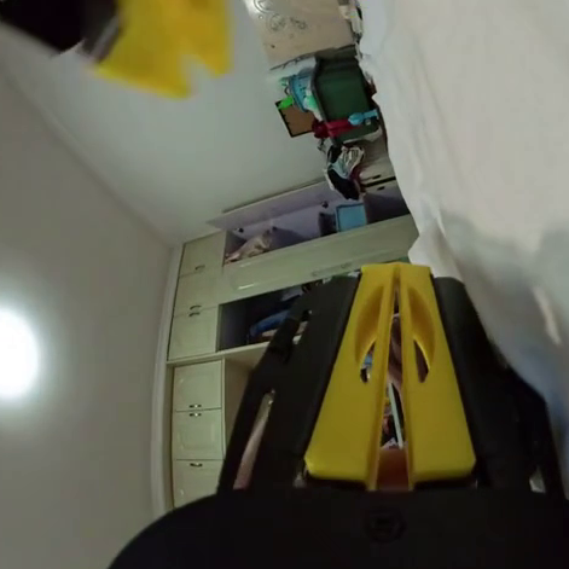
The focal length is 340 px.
[INFO] point [248, 209] behind point [184, 480] (depth) (m): 0.82
[INFO] point [303, 220] behind point [195, 431] (depth) (m): 0.75
[INFO] camera range to point [126, 215] (m): 4.24
[INFO] point [236, 198] depth from viewpoint (m): 4.34
